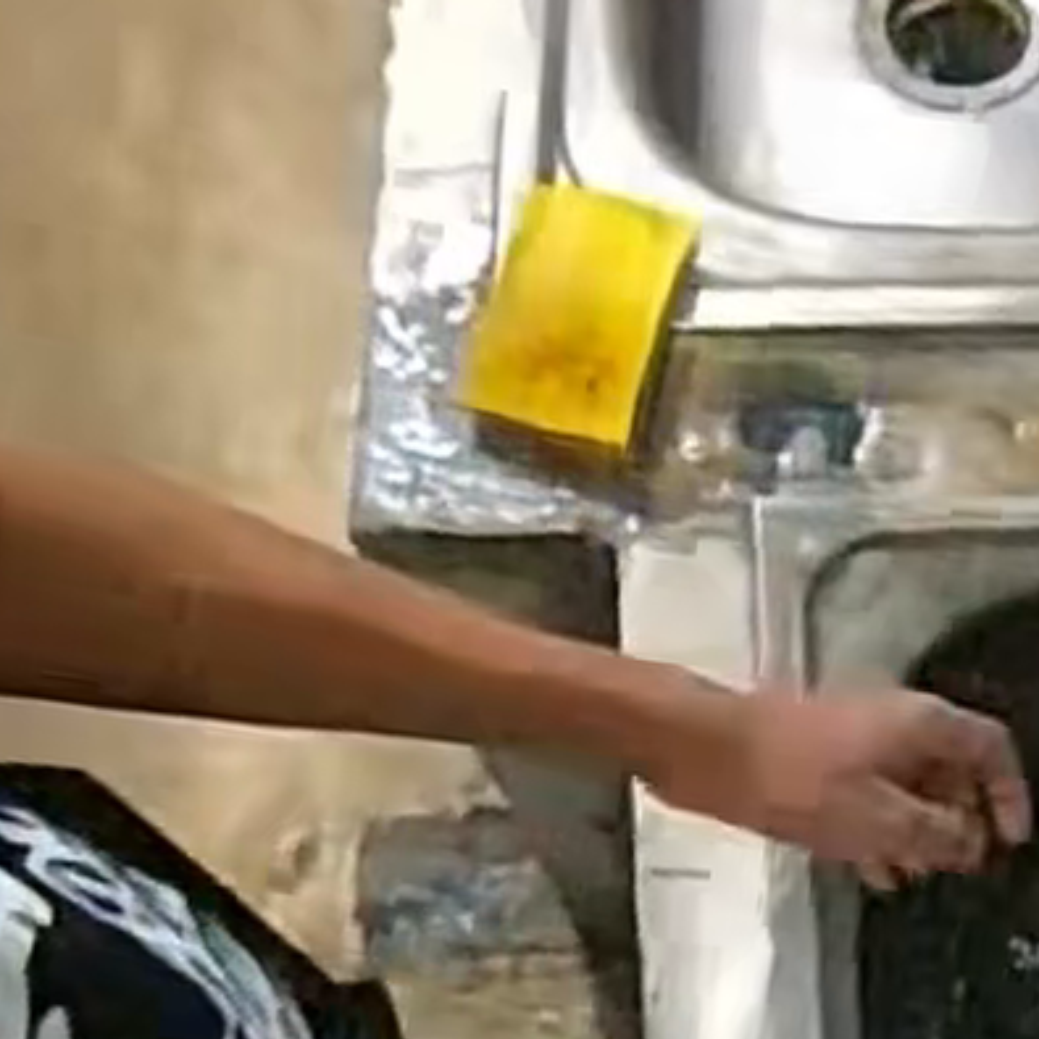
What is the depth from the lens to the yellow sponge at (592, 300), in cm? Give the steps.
Opposite edges: (615, 192), (535, 432)
True size across the line of sight ≈ 10.6 cm
Size in the image = √((615 − 535)² + (432 − 192)²) = 253 px
Focal length ≈ 1920 px
Depth = focal length × true size ÷ size in the image = 1920 × 10.6 ÷ 253 = 80.4 cm
